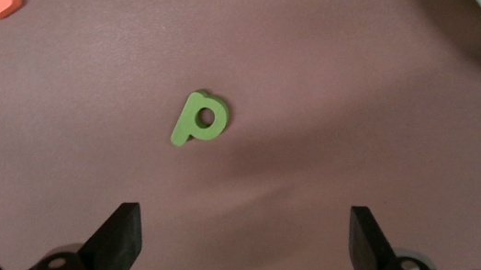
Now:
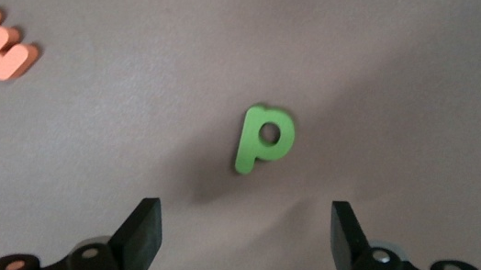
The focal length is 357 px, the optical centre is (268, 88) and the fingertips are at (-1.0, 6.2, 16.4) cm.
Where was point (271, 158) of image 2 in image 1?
[202, 138]
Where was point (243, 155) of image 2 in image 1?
[179, 130]
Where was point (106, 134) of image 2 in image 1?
[67, 86]
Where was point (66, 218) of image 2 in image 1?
[19, 149]
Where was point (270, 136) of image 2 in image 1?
[205, 119]
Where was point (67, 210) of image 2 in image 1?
[21, 143]
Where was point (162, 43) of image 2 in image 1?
[131, 19]
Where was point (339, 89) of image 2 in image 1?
[273, 93]
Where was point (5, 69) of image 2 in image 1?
out of view
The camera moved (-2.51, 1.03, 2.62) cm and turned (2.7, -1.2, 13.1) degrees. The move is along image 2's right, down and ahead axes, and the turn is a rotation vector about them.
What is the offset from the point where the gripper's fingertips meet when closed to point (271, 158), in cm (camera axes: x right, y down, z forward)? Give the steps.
Same point in image 1: (202, 138)
Lens distortion: small
Corrected for the turn = (202, 138) rotated by (-2.7, 1.2, -13.1) degrees = (224, 168)
Disparity in x = 224 − 271 = -47 px
Pixels from centre = 224 − 268 = -44 px
Depth = (focal length × move right − pixels from centre × move ahead) / disparity = (357 × (-2.51) − (-44) × 2.62) / (-47) = (-896.07 − (-115.28)) / (-47) = -780.79 / (-47) = 16.6 cm
Right of the camera = (x − centre x) × depth / focal length = (271 − 268) × 16.6 / 357 = 0.1 cm
Down from the camera = (y − centre y) × depth / focal length = (158 − 88) × 16.6 / 357 = 3.3 cm
Offset = (right, down, depth) − fingertips = (0.1, 3.3, 16.6) − (-1.0, 6.2, 16.4) = (1.1, -2.9, 0.2) cm
Between the fingers? no
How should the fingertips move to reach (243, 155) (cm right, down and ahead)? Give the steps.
Same point in image 1: (179, 130)
Lens distortion: small
Corrected for the turn = (179, 130) rotated by (-2.7, 1.2, -13.1) degrees = (200, 165)
Disparity in x = 200 − 243 = -43 px
Pixels from centre = 200 − 268 = -68 px
Depth = (focal length × move right − pixels from centre × move ahead) / disparity = (357 × (-2.51) − (-68) × 2.62) / (-43) = (-896.07 − (-178.16)) / (-43) = -717.91 / (-43) = 16.7 cm
Right of the camera = (x − centre x) × depth / focal length = (243 − 268) × 16.7 / 357 = -1.2 cm
Down from the camera = (y − centre y) × depth / focal length = (155 − 88) × 16.7 / 357 = 3.1 cm
Offset = (right, down, depth) − fingertips = (-1.2, 3.1, 16.7) − (-1.0, 6.2, 16.4) = (-0.2, -3.1, 0.3) cm
Between the fingers? no
